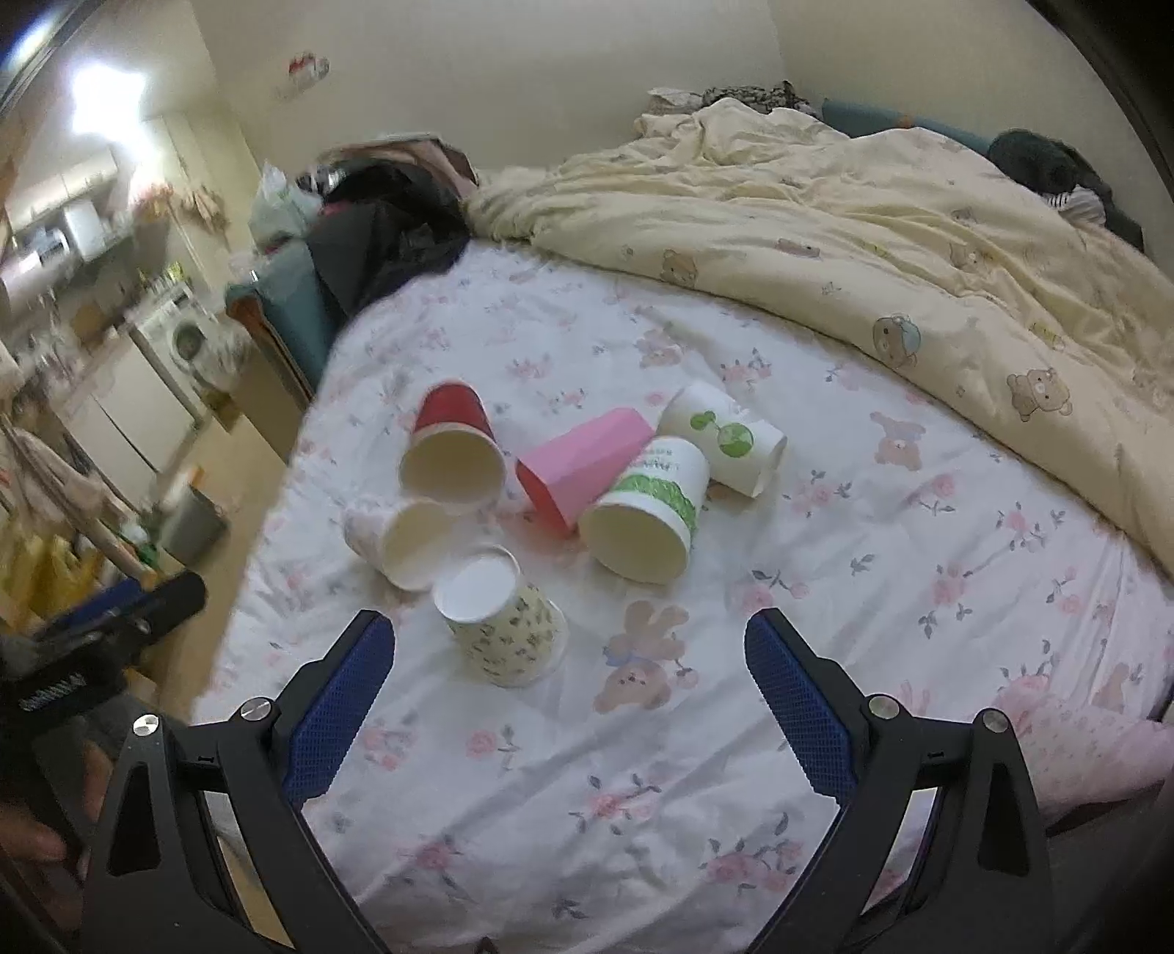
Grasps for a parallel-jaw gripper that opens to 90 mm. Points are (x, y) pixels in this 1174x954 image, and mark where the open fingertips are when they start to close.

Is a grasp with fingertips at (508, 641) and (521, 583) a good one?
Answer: No

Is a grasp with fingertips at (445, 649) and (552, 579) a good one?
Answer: Yes

